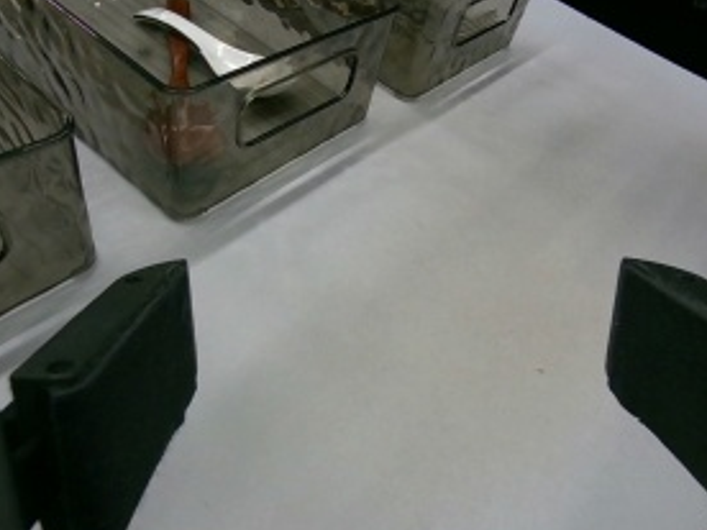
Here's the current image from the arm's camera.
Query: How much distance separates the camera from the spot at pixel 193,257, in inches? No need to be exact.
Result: It's about 10 in away.
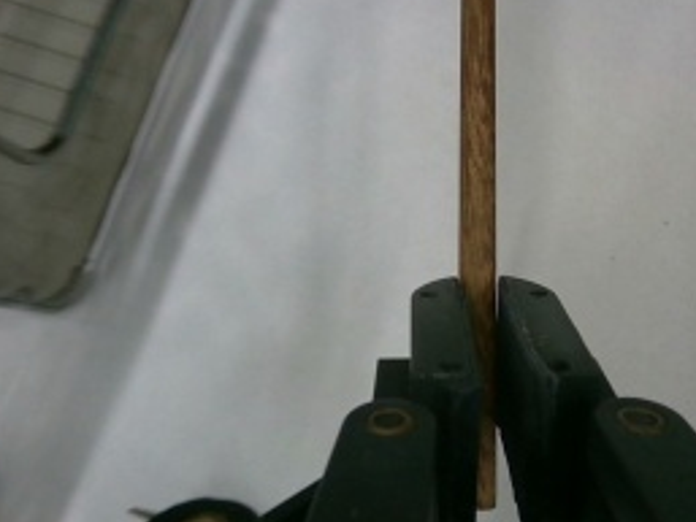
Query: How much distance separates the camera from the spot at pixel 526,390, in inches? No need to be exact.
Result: It's about 3 in away.
